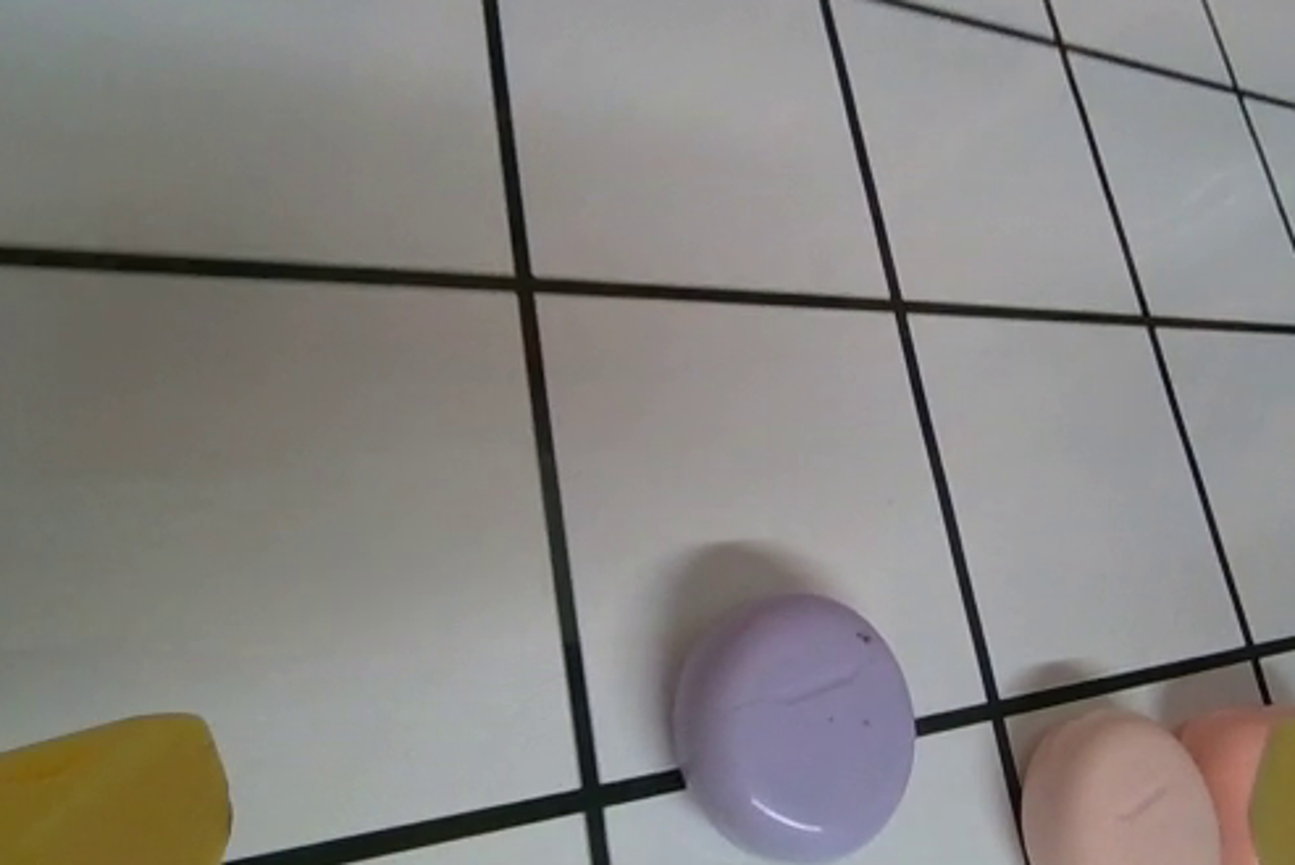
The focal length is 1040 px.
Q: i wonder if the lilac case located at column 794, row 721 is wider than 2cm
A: yes
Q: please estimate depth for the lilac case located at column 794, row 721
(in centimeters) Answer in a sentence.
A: The lilac case located at column 794, row 721 has a depth from the camera of 19.0cm.
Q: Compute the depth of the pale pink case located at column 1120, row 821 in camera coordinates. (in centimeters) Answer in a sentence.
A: The range from the camera to the pale pink case located at column 1120, row 821 is 21.7cm.
